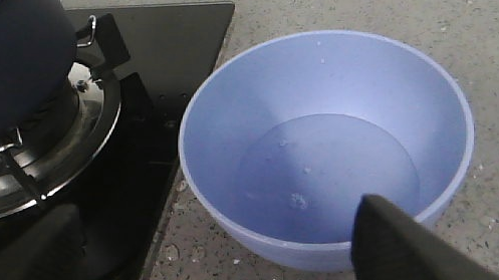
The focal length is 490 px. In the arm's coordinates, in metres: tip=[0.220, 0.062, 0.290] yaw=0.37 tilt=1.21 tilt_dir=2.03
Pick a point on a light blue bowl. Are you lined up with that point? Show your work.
Light blue bowl: at (319, 119)
Going straight down, the gripper lands: below the picture
Gap right in the picture ≈ 0.037 m
Gap up in the picture ≈ 0.169 m
Picture right, in the arm's axes = (cos(yaw), sin(yaw)) = (cos(0.37), sin(0.37)) = (0.932, 0.362)
Picture up, in the arm's axes = (-sin(yaw), cos(yaw)) = (-0.362, 0.932)
Move = gap right × picture right + gap up × picture up = 0.037 × (0.932, 0.362) + 0.169 × (-0.362, 0.932) = (-0.027, 0.171) m
New position = tip + move = (0.220, 0.062) + (-0.027, 0.171) = (0.193, 0.233) m
Length of the move = √((-0.027)² + 0.171²) = 0.173 m
Lined up (within 0.02 m)? 0.173 ≥ 0.02, so no
